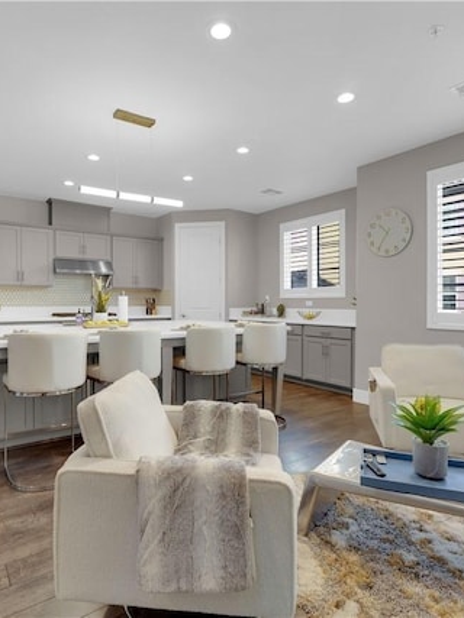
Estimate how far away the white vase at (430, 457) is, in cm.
165.8
